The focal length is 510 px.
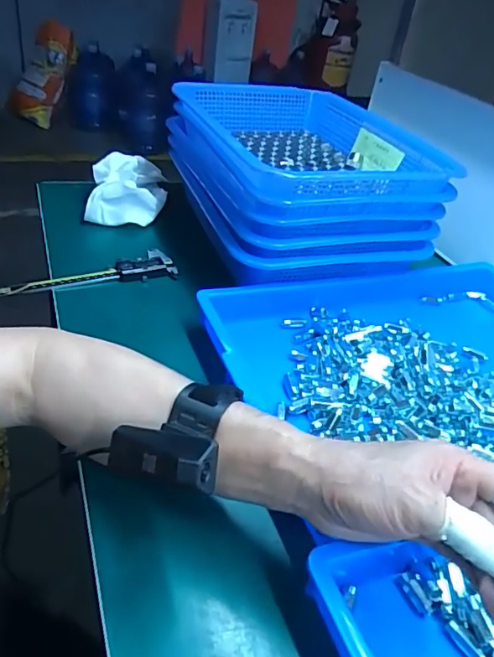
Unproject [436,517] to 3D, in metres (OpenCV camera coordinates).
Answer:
(0.100, 0.099, 0.283)

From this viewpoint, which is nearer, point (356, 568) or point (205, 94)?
point (356, 568)

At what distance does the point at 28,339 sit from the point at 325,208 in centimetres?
32.1

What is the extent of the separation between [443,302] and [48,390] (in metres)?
0.51

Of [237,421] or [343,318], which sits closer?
[237,421]

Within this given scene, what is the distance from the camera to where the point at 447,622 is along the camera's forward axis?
1.171ft

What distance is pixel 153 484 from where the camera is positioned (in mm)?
397

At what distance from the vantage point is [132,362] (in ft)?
1.25

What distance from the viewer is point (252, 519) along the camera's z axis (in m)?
0.39

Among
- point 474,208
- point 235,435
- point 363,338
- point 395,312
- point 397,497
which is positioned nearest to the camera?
point 397,497

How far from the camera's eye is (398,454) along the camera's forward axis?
31.4 cm

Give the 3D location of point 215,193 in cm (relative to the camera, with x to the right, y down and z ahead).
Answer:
(-3.8, -16.1, 59.5)

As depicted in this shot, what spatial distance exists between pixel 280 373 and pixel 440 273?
280 mm

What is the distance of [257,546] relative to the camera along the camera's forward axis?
1.259 ft

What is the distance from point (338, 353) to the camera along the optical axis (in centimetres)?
54.3

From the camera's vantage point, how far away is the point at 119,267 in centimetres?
61.2

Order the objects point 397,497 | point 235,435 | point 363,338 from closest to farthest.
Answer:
1. point 397,497
2. point 235,435
3. point 363,338

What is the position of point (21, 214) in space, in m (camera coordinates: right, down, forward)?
(-0.958, -0.484, 2.104)

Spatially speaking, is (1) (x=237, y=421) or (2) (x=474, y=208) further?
(2) (x=474, y=208)

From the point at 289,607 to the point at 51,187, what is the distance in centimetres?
67.7

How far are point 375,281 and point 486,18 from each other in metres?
0.76

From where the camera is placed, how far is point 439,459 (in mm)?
314

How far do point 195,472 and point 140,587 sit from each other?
111 mm
